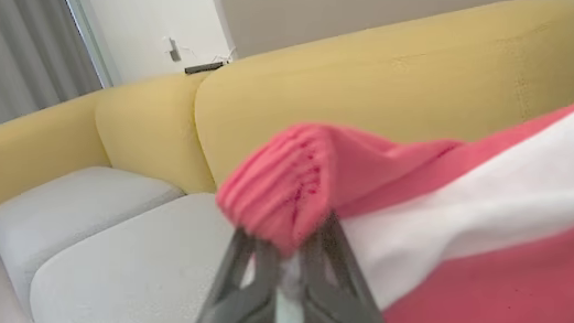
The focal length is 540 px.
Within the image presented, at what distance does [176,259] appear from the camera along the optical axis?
1.108m

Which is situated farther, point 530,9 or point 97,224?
point 97,224

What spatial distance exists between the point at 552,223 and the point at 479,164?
0.062ft

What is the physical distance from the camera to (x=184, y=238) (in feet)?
4.010

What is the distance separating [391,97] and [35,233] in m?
1.318

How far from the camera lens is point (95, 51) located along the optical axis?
333.0cm

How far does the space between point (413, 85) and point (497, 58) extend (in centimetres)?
14.6

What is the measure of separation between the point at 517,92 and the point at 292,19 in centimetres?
96.7

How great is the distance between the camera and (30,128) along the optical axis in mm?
2560

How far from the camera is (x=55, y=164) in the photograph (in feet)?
8.564

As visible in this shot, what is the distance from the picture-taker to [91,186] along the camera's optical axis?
208.8cm

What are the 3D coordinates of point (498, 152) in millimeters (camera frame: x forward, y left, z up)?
(116, -46, 2)

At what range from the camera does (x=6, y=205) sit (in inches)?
91.77

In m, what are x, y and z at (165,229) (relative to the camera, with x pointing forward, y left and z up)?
(1.327, 0.298, -0.169)

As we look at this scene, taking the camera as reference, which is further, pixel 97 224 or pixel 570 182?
pixel 97 224

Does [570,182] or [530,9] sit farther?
[530,9]

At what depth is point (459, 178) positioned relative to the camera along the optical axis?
11.2 cm

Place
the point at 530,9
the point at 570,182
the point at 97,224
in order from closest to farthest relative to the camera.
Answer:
the point at 570,182 < the point at 530,9 < the point at 97,224

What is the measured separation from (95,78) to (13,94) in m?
0.504

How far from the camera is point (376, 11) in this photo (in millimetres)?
1283

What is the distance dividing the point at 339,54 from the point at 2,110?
2.871 m

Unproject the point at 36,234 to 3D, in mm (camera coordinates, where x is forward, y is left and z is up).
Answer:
(1692, 791, -231)

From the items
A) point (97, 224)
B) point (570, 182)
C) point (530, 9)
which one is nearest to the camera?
point (570, 182)
